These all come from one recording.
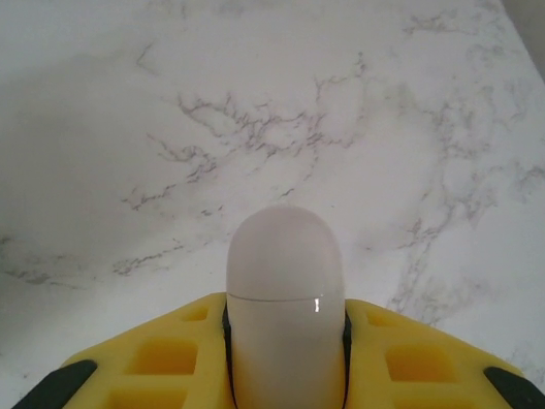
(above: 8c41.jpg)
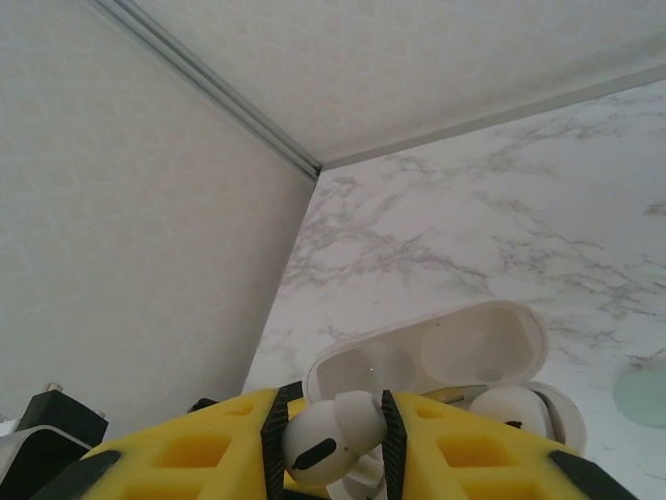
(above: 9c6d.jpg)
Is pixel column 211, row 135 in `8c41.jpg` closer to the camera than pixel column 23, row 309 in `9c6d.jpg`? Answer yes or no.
yes
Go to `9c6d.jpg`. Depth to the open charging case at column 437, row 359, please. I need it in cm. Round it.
9
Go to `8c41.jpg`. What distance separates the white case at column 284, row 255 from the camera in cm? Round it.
7
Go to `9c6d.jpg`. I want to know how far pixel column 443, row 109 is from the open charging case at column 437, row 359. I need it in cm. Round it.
62
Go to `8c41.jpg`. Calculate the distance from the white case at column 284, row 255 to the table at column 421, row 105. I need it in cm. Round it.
27
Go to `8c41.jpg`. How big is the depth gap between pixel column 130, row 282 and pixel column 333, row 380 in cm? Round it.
10
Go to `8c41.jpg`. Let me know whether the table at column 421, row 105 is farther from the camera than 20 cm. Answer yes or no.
yes
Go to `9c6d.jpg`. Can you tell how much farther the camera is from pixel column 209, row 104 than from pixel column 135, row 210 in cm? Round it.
10
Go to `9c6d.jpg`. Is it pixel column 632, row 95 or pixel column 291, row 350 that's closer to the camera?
pixel column 632, row 95
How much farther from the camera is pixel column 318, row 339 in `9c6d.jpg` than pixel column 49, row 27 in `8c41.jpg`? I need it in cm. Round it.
45
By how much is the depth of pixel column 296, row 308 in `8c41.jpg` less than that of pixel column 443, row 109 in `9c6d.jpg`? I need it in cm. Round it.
58
